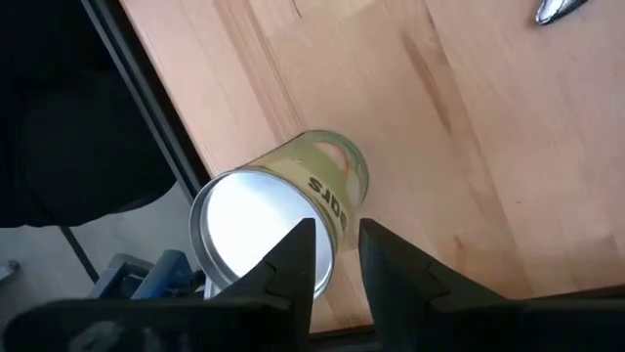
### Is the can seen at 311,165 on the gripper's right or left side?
Left, no doubt.

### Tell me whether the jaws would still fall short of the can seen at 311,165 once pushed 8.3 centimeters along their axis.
no

